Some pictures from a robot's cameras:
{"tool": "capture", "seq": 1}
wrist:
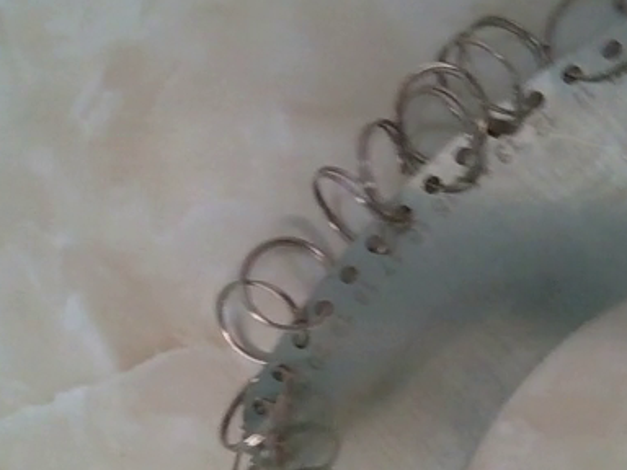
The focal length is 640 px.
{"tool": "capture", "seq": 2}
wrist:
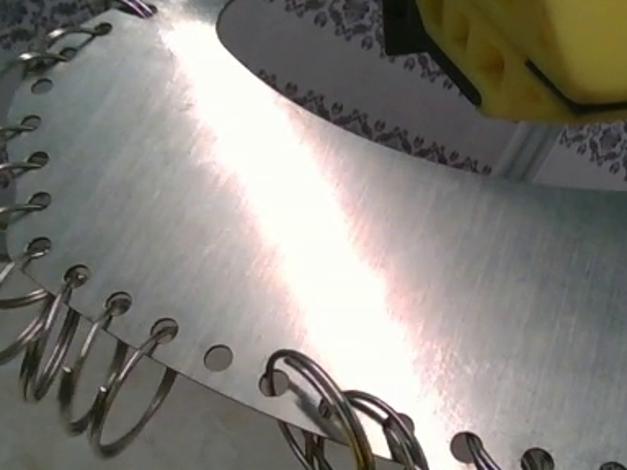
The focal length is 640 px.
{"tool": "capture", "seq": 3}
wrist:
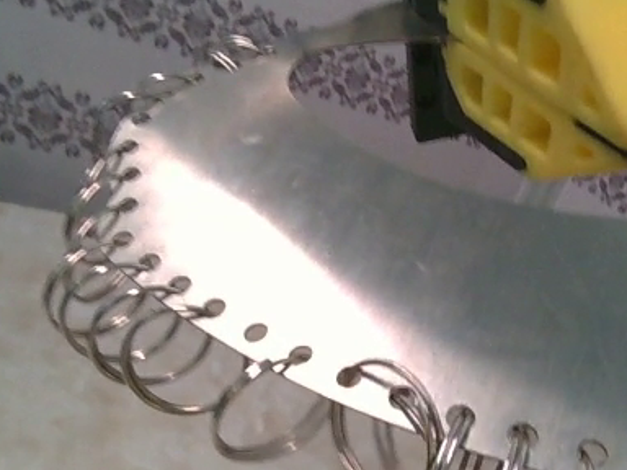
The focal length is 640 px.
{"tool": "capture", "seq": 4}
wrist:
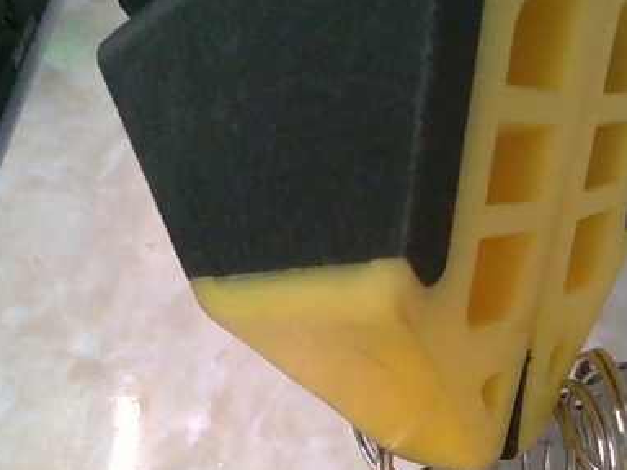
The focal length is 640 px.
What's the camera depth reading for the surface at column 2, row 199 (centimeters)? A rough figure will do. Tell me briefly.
About 32 centimetres from the camera.

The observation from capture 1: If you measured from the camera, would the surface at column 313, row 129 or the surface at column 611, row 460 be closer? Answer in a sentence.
The surface at column 611, row 460 is closest.

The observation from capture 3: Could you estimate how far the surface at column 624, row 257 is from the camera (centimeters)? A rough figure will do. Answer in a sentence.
I'd say 10 centimetres.

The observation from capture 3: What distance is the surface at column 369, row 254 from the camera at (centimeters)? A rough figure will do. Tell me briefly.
Somewhere near 11 centimetres.

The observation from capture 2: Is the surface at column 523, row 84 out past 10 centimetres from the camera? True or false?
true

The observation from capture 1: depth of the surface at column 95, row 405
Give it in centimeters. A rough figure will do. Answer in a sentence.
It's roughly 18 centimetres from the lens.

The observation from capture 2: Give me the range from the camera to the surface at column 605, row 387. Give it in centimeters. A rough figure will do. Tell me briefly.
Around 8 centimetres.

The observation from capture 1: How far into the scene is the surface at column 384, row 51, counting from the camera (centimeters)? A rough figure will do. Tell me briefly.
16 centimetres from the camera.

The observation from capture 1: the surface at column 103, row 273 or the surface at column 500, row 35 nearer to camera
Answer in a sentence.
The surface at column 500, row 35 is closer.

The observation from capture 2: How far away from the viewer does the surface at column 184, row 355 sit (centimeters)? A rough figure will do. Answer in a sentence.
It's roughly 10 centimetres from the lens.

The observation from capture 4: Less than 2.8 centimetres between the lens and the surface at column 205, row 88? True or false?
false

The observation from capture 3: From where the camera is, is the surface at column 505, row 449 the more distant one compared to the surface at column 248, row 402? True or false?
false

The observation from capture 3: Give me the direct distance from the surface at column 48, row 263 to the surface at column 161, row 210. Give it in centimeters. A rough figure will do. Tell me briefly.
Somewhere around 48 centimetres.

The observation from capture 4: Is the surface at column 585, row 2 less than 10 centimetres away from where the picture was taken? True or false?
true

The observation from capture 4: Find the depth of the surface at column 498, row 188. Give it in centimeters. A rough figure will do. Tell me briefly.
Roughly 7 centimetres from the viewpoint.

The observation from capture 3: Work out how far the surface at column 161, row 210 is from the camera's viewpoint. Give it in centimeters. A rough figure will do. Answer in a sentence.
It's roughly 13 centimetres from the lens.

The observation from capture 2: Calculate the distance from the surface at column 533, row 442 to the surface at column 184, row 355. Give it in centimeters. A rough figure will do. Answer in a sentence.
I get 5 centimetres.

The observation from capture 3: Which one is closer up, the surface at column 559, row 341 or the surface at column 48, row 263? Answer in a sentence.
Pretty sure it's the surface at column 559, row 341.

